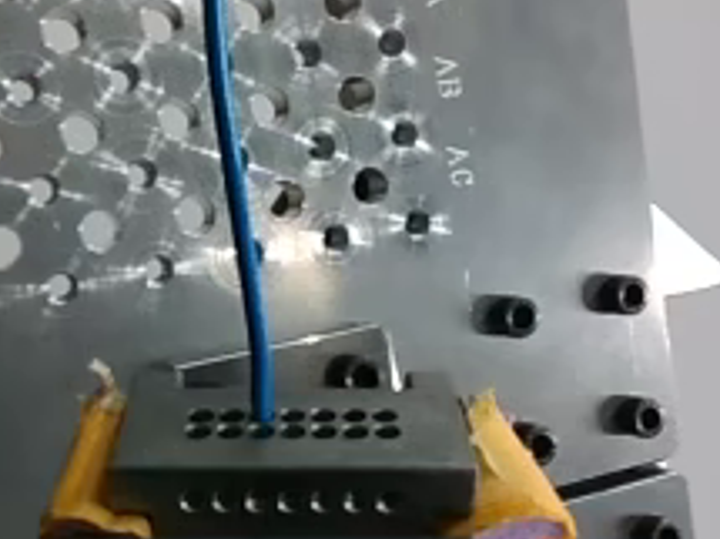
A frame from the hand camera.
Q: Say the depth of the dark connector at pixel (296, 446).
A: 11.3 centimetres
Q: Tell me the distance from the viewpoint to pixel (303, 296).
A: 21.7 centimetres
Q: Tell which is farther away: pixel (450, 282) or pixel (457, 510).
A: Pixel (450, 282)
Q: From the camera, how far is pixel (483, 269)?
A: 23.4 centimetres
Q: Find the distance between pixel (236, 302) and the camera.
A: 21.1 centimetres
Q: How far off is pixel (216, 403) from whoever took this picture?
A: 12.2 centimetres
